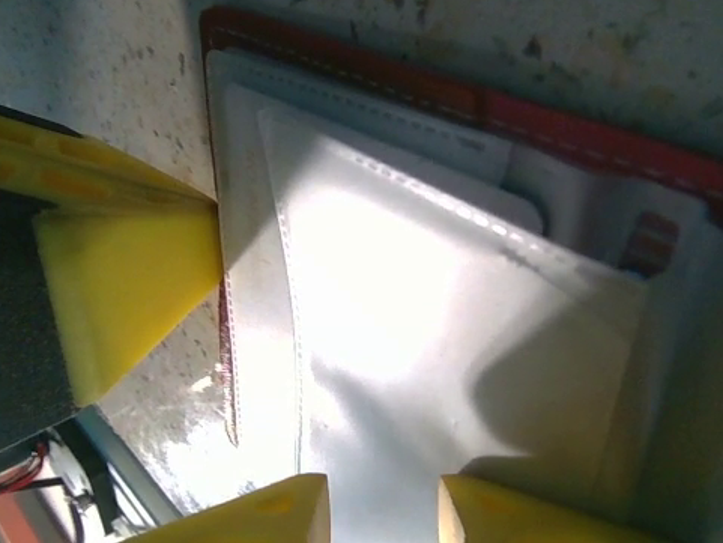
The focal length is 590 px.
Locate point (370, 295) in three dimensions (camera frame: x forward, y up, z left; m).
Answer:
(0.090, -0.004, -0.001)

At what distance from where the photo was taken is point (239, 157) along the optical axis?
102 millimetres

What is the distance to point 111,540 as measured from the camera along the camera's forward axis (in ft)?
1.195

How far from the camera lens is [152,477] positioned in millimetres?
259

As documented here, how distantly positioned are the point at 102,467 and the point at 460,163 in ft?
1.039

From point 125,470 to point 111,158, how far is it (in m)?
0.225

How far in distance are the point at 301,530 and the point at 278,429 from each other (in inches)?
2.53

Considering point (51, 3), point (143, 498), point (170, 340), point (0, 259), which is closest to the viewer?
point (0, 259)

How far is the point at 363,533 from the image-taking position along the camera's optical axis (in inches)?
4.75

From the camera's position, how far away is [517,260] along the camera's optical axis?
0.224 feet

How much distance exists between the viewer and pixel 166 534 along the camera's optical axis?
0.070 metres

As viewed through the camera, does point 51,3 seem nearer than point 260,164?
No

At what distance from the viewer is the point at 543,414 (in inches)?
2.91

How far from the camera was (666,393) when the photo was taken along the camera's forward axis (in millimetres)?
63

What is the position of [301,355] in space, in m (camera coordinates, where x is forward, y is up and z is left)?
(0.112, -0.016, 0.011)

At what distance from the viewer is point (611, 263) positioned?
0.203ft

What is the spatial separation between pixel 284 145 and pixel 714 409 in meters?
0.067

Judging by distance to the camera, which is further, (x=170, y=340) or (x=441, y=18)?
(x=170, y=340)

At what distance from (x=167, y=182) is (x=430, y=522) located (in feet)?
0.261

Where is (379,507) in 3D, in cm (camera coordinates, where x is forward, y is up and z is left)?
(11.2, -4.6, -0.4)

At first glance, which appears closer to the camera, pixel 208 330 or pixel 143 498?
pixel 208 330

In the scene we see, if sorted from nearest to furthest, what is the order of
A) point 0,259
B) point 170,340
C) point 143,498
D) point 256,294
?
1. point 0,259
2. point 256,294
3. point 170,340
4. point 143,498

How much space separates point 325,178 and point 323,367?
0.038m
